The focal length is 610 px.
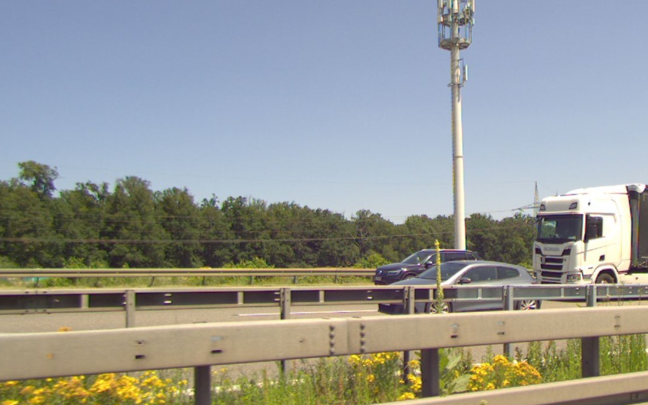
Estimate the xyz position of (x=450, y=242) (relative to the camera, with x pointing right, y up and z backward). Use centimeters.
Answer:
(1611, -485, -7699)

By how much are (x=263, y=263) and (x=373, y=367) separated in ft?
72.6

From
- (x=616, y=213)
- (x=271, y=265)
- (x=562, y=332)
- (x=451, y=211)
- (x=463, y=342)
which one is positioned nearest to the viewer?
(x=463, y=342)

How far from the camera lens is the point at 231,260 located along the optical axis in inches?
1263

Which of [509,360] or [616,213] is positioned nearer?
[509,360]

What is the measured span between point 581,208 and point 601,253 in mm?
1894

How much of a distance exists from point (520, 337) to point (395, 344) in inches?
34.1

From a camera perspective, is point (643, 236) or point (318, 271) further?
point (318, 271)

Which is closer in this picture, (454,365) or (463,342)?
(463,342)

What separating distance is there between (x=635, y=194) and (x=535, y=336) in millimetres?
20061

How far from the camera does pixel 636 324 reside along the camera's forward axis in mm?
3999

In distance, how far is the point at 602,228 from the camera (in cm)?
2039

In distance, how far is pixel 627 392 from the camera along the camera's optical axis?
12.0 ft

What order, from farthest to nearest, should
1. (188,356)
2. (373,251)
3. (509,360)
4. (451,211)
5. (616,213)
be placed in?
1. (451,211)
2. (373,251)
3. (616,213)
4. (509,360)
5. (188,356)

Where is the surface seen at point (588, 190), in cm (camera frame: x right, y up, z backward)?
(1009, 50, -2245)

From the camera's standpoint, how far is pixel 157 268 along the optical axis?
2597cm

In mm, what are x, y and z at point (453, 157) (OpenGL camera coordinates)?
(16455, 5555, -77233)

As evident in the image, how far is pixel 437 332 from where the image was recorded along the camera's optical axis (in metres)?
3.37

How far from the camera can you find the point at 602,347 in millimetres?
6518

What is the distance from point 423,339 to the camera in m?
3.33

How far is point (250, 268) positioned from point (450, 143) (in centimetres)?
5486

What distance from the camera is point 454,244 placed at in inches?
3000

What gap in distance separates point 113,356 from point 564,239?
21.4m
